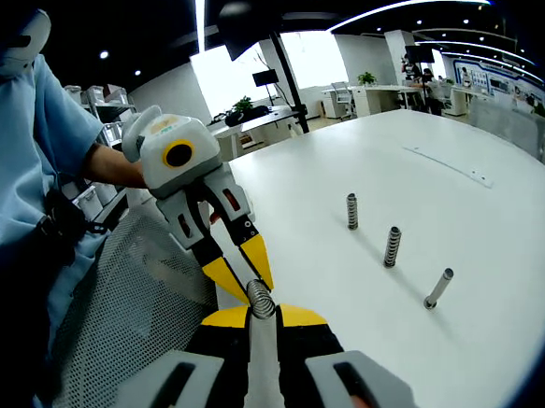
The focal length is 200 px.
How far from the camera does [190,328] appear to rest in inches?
7.94

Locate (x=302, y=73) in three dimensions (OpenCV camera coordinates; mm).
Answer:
(752, -3200, 4014)

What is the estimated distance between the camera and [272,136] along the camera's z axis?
2865mm

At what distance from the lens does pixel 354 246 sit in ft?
0.838

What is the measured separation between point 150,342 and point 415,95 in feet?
14.513

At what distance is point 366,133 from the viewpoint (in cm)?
64.8

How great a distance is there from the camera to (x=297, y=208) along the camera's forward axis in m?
0.373

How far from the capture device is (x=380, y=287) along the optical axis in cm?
19.1

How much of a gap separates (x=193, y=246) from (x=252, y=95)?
4.623 meters

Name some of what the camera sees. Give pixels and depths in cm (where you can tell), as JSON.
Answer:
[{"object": "spring", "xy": [260, 301], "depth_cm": 12.1}, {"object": "bare pin", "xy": [438, 288]}, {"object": "mesh chair seat", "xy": [122, 319]}]

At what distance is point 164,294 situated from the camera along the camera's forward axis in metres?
0.214

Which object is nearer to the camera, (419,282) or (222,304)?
(419,282)

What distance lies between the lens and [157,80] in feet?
10.857

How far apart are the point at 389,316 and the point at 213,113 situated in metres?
4.645

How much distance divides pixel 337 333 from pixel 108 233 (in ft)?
1.022

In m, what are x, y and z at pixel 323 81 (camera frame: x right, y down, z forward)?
(1.315, -3.104, 4.178)

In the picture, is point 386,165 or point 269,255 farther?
point 386,165

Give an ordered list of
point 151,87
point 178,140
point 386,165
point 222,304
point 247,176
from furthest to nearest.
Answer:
1. point 151,87
2. point 247,176
3. point 386,165
4. point 222,304
5. point 178,140
